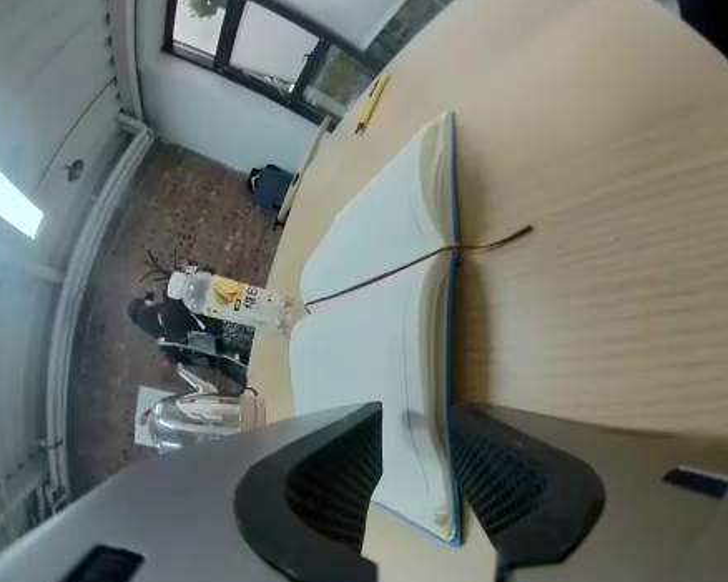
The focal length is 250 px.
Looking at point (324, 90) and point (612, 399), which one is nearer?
point (612, 399)

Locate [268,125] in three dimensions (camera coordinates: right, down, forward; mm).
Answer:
(-1037, -1669, 2291)

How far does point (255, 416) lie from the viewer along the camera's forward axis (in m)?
0.43

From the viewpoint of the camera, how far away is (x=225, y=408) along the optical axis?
429 mm

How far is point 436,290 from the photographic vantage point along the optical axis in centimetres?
12.6

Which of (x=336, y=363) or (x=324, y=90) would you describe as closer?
(x=336, y=363)

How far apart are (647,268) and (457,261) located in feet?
0.30

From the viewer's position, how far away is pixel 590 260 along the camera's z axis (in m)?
0.07

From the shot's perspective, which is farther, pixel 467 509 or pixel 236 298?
pixel 236 298

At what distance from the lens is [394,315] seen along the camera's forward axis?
0.13m

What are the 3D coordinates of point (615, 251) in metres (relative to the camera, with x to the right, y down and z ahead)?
(0.090, -0.014, 0.063)

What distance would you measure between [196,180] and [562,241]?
354.7 centimetres

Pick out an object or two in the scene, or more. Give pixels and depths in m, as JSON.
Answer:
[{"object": "notebook", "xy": [376, 236], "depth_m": 0.174}, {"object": "thin ribbon marker", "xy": [431, 255], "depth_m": 0.137}]

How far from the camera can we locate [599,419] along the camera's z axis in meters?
0.06

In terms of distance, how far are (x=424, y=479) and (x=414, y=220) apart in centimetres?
14.5

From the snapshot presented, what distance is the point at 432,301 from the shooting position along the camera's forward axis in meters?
0.12

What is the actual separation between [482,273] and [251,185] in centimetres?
331.1

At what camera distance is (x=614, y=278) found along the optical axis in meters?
0.06
